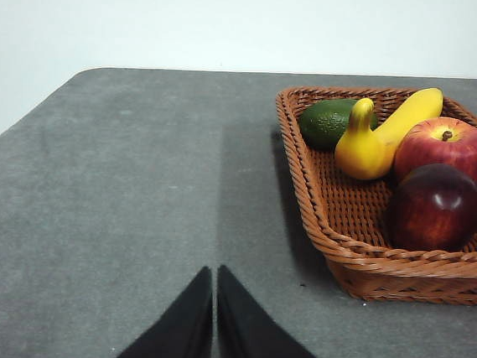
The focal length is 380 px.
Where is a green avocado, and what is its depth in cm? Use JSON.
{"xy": [327, 121], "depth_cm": 40.3}
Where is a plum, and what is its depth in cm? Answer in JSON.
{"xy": [432, 207], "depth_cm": 25.0}
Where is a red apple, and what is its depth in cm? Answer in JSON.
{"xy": [441, 143], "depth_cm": 30.7}
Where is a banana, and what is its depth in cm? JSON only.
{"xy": [409, 114], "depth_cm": 37.6}
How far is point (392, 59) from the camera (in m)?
0.69
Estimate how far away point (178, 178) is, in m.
0.39
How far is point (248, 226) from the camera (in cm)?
32.7
